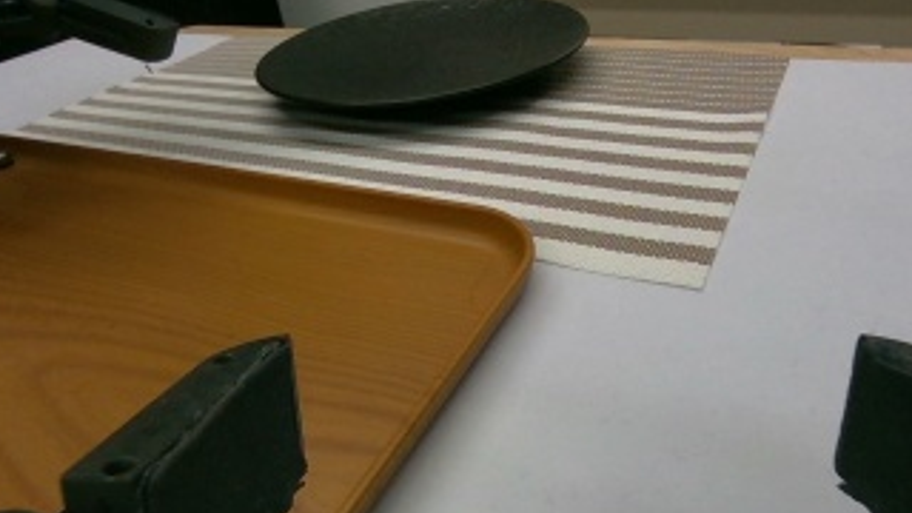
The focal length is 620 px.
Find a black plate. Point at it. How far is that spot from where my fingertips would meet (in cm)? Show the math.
Where the fingertips would meet: at (560, 354), depth ≈ 11.2 cm
Black plate: at (434, 49), depth ≈ 41.8 cm
Ahead = object depth - fingertip depth = 41.8 - 11.2 = 30.6 cm
Right of the fingertips ≈ -6.1 cm
Down from the fingertips ≈ -18.8 cm
Total distance = sqrt(ahead^2 + right^2 + down^2) = sqrt(30.6^2 + (-6.1)^2 + (-18.8)^2) = 36.4 cm
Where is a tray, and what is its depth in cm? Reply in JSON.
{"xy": [112, 263], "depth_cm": 25.2}
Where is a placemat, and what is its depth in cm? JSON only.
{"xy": [608, 152], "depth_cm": 29.6}
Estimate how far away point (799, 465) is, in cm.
15.4
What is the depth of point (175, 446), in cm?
6.4
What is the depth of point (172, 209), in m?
0.28
